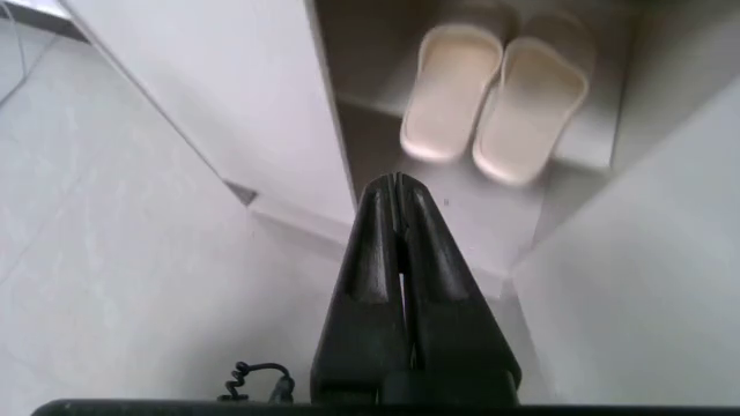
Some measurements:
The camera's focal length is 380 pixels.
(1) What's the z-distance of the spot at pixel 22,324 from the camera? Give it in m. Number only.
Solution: 0.90
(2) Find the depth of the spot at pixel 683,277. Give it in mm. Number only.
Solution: 255
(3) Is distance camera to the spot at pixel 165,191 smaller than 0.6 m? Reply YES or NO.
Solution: NO
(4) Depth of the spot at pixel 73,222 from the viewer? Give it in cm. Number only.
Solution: 102
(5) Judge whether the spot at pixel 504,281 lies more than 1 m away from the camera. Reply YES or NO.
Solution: NO
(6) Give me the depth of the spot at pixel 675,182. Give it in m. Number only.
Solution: 0.26
